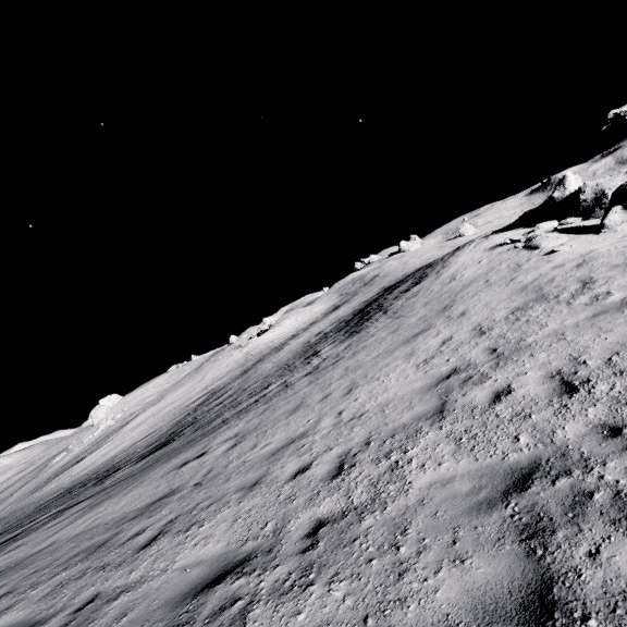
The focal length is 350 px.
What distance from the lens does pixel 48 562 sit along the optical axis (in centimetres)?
888

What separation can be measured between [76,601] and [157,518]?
2193mm

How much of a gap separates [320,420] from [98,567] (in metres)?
5.44

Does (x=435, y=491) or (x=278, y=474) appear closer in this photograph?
(x=435, y=491)

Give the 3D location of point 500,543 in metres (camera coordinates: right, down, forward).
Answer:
(1.83, 2.25, 3.40)

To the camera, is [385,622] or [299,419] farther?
[299,419]

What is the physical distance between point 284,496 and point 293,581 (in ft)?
7.33

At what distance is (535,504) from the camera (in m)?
3.69

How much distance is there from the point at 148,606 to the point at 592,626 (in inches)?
208

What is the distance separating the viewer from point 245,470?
8.56 m

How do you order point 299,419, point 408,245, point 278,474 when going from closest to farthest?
point 278,474, point 299,419, point 408,245

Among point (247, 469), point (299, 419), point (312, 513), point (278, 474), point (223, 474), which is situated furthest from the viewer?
point (299, 419)

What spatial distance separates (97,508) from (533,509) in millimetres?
13276

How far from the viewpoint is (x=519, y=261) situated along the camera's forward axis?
14487 mm

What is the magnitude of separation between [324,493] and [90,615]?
3886 millimetres

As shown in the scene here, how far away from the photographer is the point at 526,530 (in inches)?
134

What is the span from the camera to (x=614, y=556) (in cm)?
278

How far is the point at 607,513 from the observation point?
10.5 feet

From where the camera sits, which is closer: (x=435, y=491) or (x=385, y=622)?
(x=385, y=622)

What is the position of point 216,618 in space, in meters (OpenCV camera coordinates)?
(-1.11, 3.51, 4.12)

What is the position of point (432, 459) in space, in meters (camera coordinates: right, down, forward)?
(1.86, 2.27, 5.41)

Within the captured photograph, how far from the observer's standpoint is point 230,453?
1058cm

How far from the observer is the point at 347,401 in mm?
9689
